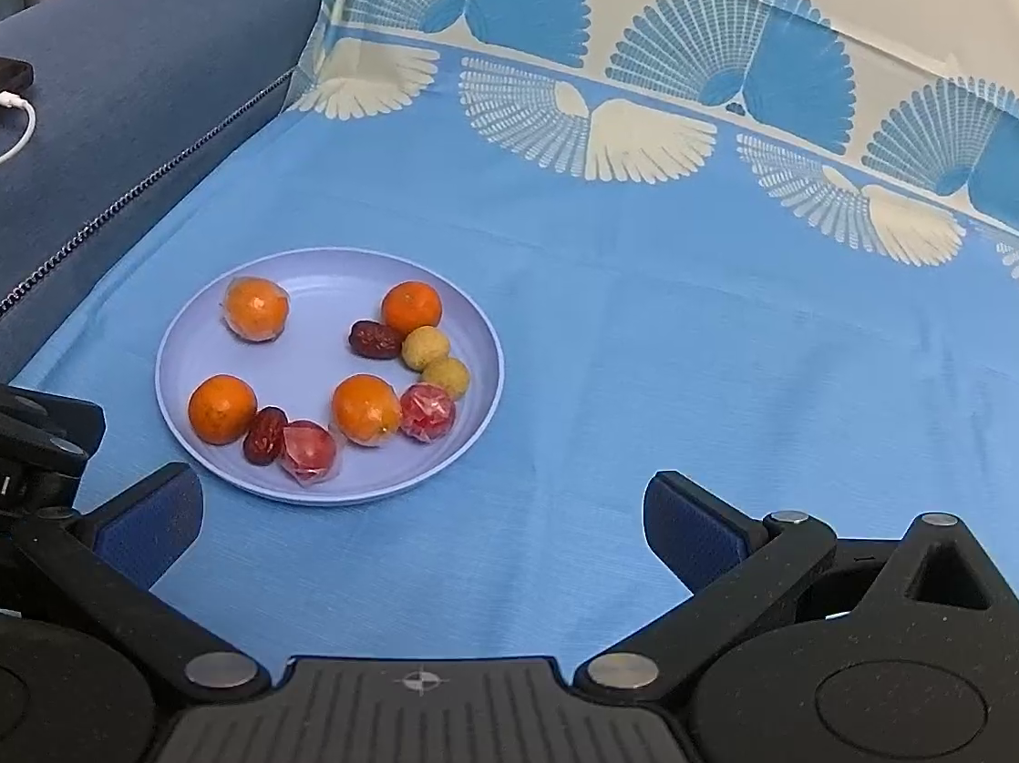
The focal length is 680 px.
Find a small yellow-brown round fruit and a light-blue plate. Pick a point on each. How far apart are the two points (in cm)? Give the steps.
Small yellow-brown round fruit: pixel (427, 345), depth ≈ 40.5 cm
Light-blue plate: pixel (335, 288), depth ≈ 45.6 cm
Offset in the image plane ≈ 7.1 cm
Depth offset = 45.6 − 40.5 = 5.1 cm
Straight-line distance = √(offset in the image plane² + depth offset²) = √(7.1² + 5.1²) = 8.7 cm
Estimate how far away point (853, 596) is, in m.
0.077
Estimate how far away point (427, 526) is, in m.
0.334
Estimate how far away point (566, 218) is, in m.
0.548
